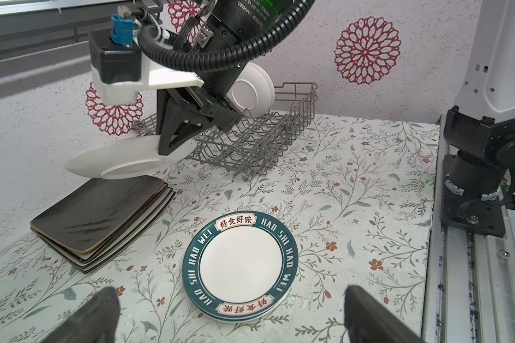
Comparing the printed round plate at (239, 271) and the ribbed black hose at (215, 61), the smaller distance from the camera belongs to the ribbed black hose.
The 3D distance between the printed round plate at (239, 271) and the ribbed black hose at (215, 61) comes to 304 millimetres.
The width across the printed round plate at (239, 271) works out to 177 millimetres.
